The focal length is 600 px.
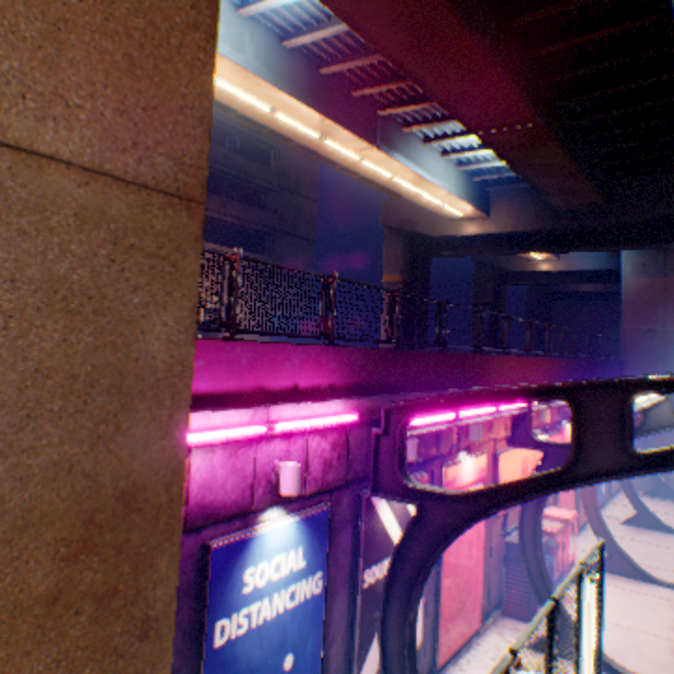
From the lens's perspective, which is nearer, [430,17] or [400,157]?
[430,17]

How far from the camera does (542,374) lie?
20.7 meters

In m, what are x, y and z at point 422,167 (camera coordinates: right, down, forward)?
(3.35, -6.69, 23.03)

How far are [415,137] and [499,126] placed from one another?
18.1 ft

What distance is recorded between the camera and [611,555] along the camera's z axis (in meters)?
20.9

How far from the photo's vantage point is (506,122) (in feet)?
56.0

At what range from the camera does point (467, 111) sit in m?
16.4

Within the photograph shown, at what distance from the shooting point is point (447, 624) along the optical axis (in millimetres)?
13908

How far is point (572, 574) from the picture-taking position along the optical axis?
21.5 feet

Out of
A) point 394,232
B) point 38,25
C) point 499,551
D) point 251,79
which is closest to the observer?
point 38,25

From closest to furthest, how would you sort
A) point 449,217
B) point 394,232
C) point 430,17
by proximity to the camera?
point 430,17
point 449,217
point 394,232

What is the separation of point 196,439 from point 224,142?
33565mm

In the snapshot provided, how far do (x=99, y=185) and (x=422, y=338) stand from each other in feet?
108

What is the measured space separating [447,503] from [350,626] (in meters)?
3.27

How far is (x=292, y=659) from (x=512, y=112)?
14306mm

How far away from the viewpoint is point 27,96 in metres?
1.20

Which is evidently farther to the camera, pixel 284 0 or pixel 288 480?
pixel 284 0

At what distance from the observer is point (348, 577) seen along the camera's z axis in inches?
415

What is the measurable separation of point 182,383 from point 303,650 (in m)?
8.91

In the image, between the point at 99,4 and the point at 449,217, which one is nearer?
the point at 99,4

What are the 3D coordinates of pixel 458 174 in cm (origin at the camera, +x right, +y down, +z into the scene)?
(535, -722, 2602)

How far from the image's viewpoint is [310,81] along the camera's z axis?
16.8 m

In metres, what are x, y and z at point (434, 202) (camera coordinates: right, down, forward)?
(4.44, -6.22, 27.07)
